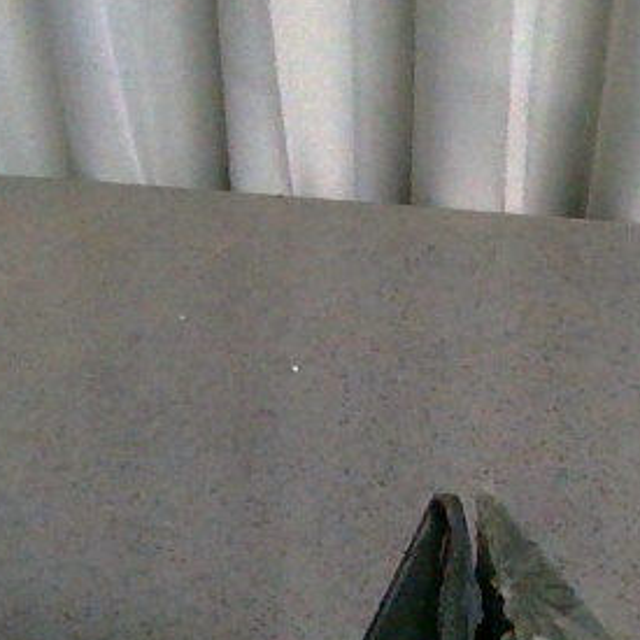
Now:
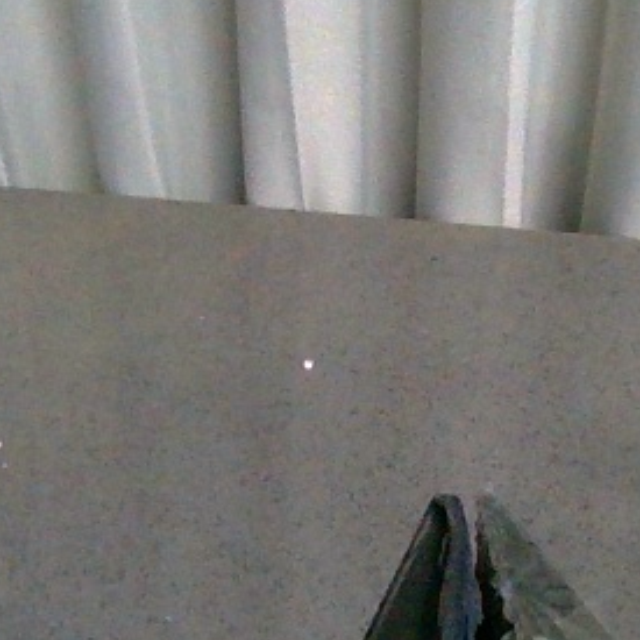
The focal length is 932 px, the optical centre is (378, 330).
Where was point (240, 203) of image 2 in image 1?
[225, 189]
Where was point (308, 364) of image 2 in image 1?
[295, 367]
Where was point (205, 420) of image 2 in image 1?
[184, 431]
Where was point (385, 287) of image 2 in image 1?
[378, 282]
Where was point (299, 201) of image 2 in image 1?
[287, 186]
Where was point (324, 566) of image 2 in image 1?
[311, 599]
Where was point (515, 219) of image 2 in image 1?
[517, 205]
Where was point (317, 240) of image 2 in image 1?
[307, 231]
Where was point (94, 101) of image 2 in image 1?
[67, 84]
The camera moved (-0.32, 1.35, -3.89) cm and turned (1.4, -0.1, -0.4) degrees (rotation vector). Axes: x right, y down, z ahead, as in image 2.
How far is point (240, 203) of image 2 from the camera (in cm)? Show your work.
In image 1: (225, 189)
Lens distortion: small
Without the rotation = (225, 189) rotated by (-1.4, 0.1, 0.4) degrees = (228, 211)
Disparity in x = 228 − 240 = -12 px
Pixels from centre = 228 − 378 = -150 px
Depth = (focal length × move right − pixels from centre × move ahead) / disparity = (932 × (-0.32) − (-150) × (-3.89)) / (-12) = (-298.24 − 583.5) / (-12) = -881.74 / (-12) = 73.5 cm
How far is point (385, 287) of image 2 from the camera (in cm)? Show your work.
In image 1: (378, 282)
Lens distortion: small
Without the rotation = (378, 282) rotated by (-1.4, 0.1, 0.4) degrees = (380, 305)
Disparity in y = 305 − 287 = 18 px
Pixels from centre = 305 − 330 = -25 px
Depth = (focal length × move down − pixels from centre × move ahead) / disparity = (932 × 1.35 − (-25) × (-3.89)) / 18 = (1258.2 − 97.25) / 18 = 1160.95 / 18 = 64.5 cm
